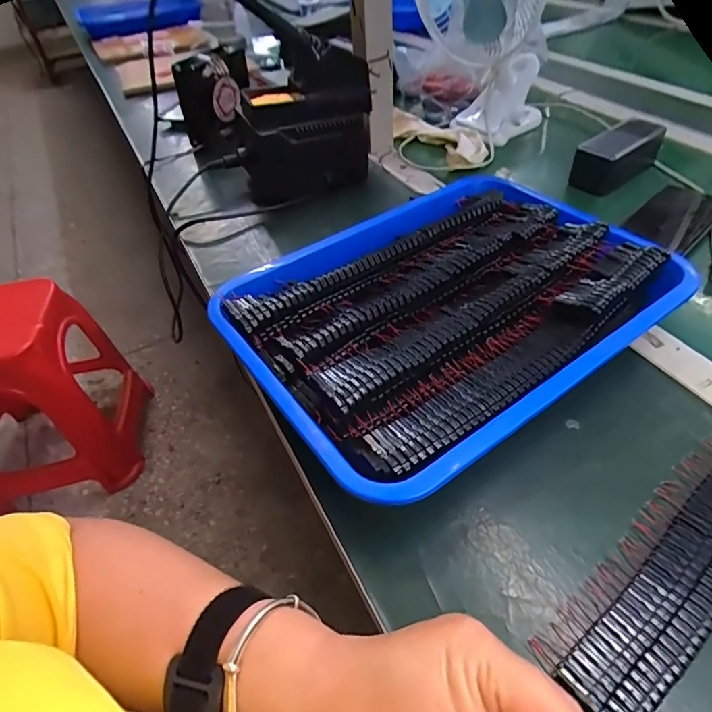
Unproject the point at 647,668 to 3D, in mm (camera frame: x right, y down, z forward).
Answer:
(144, 155, 236)

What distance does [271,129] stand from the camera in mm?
555

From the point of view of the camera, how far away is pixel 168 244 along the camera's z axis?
2.178ft

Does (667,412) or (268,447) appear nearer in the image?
(667,412)

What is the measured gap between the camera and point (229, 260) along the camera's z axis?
1.764ft

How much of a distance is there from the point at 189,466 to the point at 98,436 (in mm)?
254

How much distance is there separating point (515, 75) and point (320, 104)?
344mm

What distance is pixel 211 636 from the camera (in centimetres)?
23.2

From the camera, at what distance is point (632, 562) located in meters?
0.285

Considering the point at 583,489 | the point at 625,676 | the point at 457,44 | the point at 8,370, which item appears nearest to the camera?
the point at 625,676

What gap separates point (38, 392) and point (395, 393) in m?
1.046

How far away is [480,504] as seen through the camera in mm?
312

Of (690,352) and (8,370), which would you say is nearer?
(690,352)

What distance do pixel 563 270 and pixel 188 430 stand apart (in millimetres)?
1213

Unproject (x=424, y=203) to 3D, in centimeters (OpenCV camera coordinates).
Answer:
(7.3, -16.2, 50.8)

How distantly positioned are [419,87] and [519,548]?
78.4 cm

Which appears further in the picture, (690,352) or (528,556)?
(690,352)

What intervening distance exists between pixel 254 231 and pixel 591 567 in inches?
19.66

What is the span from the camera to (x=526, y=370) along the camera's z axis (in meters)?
0.357

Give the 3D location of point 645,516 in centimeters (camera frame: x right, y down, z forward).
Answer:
(18.2, 10.1, 30.0)

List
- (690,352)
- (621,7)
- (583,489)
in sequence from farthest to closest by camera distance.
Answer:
(621,7)
(690,352)
(583,489)

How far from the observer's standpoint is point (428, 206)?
51.2cm

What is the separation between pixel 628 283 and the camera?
0.387 meters
